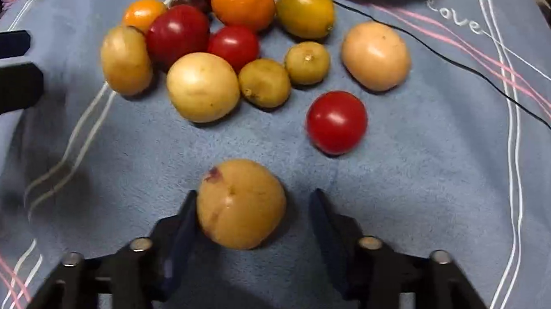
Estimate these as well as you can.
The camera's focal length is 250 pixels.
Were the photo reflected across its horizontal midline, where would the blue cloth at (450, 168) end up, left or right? Right.
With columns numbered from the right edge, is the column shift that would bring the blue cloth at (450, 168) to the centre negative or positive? Positive.
